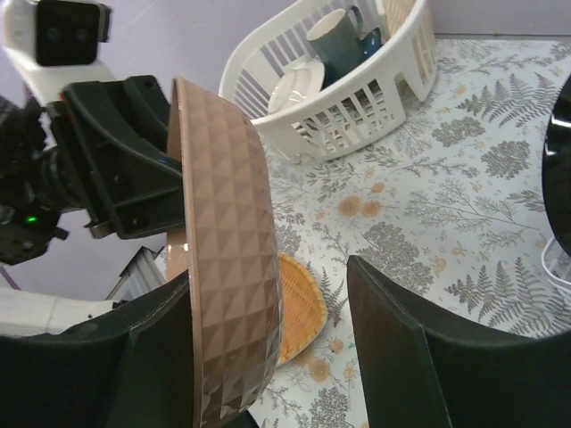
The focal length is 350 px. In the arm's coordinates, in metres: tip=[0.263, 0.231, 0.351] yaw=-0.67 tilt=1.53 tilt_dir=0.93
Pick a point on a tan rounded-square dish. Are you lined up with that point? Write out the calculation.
Tan rounded-square dish: pixel (227, 250)
Where the gripper would land if lowered vertically: (458, 394)
Offset right in the picture ≈ 0.008 m (measured in the arm's xy plane; from this camera angle, the point appears left of the landing spot)
Offset up in the picture ≈ -0.018 m (measured in the arm's xy plane; from this camera angle, the point appears above the landing spot)
Picture right, in the arm's axes = (cos(yaw), sin(yaw)) = (cos(-0.67), sin(-0.67)) = (0.784, -0.621)
Picture up, in the arm's axes = (-sin(yaw), cos(yaw)) = (0.621, 0.784)
Move = offset right × picture right + offset up × picture up = 0.008 × (0.784, -0.621) + (-0.018) × (0.621, 0.784) = (-0.005, -0.019) m
New position = tip + move = (0.263, 0.231) + (-0.005, -0.019) = (0.258, 0.212) m
Distance to move = √((-0.005)² + (-0.019)²) = 0.01965 m
Lined up (within 0.02 m)? 0.01965 < 0.02, so yes
